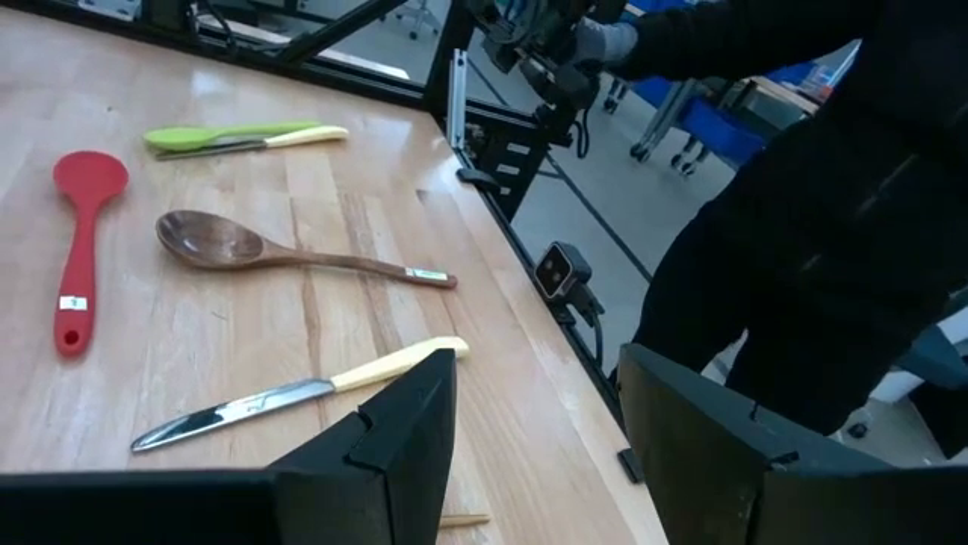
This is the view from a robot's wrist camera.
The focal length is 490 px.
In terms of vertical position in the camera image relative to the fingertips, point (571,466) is further down.
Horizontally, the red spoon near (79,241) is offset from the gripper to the left.
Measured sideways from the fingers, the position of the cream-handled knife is 0.127 metres to the left.
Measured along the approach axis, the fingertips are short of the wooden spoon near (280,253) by 0.266 metres.
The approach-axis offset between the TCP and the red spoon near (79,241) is 0.206 metres.
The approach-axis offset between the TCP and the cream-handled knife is 0.159 metres.
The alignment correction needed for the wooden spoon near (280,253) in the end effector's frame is 0.172 metres to the left and 0.057 metres down.
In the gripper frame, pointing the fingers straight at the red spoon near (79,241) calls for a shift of 0.276 metres to the left and 0.030 metres down.
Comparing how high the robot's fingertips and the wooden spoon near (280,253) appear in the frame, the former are lower.
